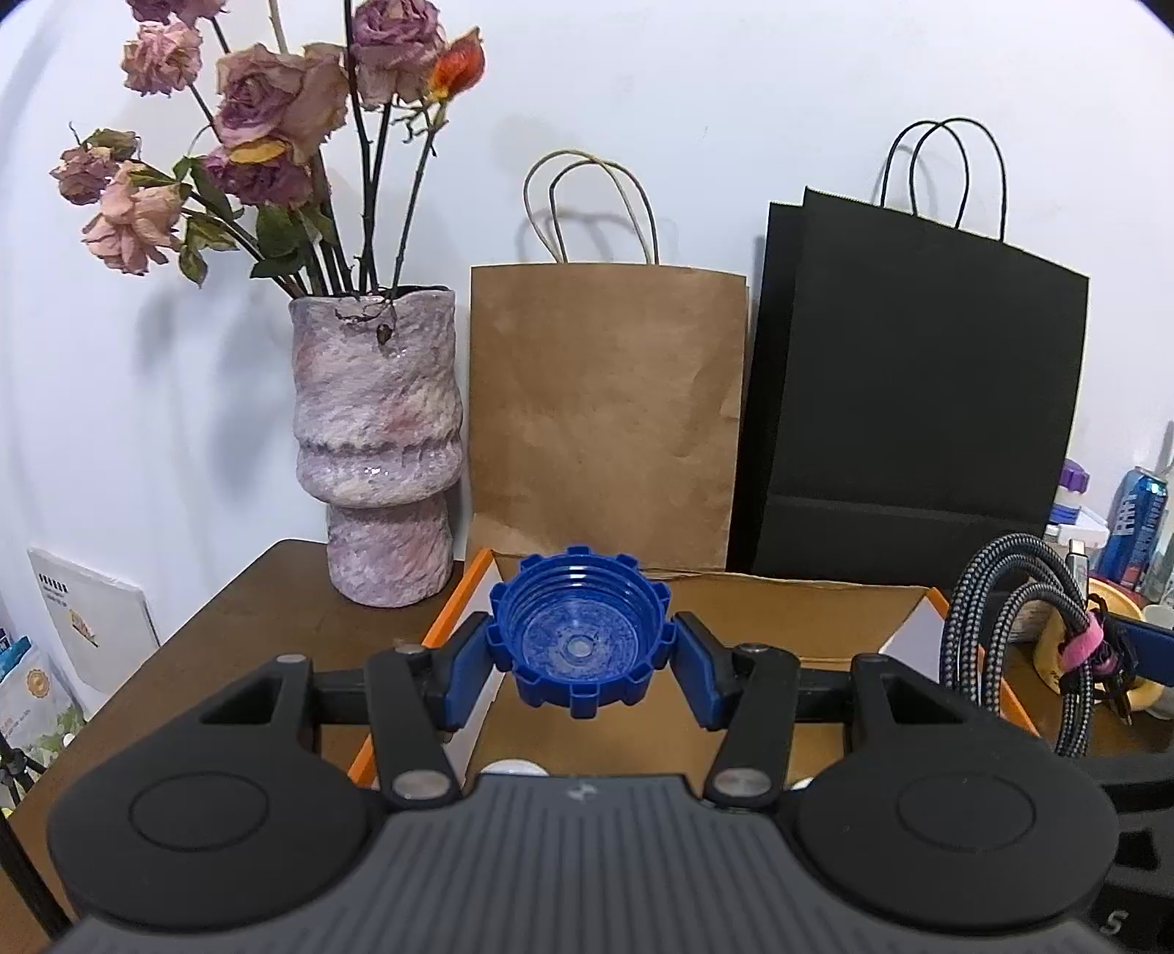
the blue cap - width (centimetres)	4.9
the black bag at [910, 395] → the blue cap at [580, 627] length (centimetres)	28.7
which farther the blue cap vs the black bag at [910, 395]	black bag
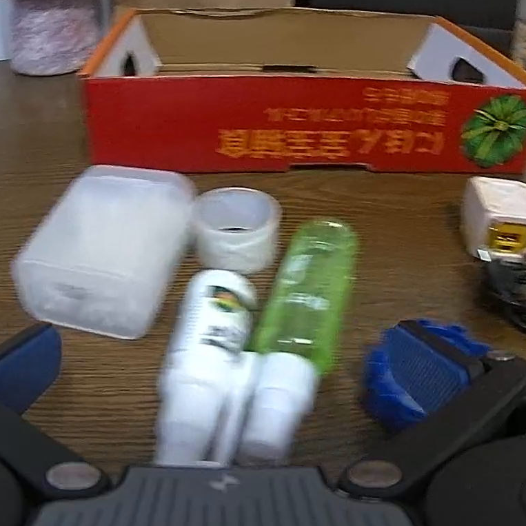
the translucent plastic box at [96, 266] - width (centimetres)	6.8
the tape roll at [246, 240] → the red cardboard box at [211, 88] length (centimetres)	10.9
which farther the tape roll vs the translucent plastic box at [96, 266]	tape roll
